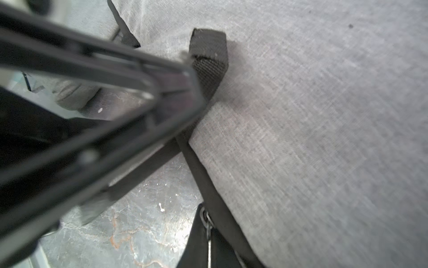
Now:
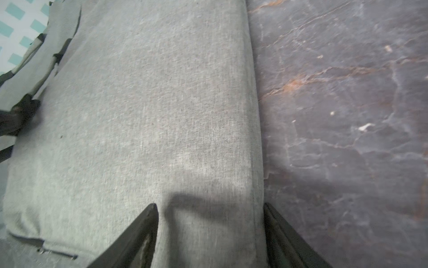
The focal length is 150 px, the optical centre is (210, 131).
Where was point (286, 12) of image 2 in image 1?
out of view
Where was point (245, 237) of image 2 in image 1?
moved
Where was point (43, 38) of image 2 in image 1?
out of view
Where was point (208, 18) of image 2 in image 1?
out of view
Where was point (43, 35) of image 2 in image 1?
out of view
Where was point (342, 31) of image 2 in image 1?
out of view
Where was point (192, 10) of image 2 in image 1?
out of view
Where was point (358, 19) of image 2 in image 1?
out of view
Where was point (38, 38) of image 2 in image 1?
out of view
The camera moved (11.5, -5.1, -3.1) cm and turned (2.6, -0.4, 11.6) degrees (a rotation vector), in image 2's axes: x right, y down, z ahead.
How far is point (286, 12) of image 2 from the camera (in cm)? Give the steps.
In image 1: out of view, so can't triangulate
Depth by eye ~ 15.8 cm
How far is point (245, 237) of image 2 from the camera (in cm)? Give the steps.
In image 1: it moved, so can't triangulate
Depth by eye ~ 8.3 cm
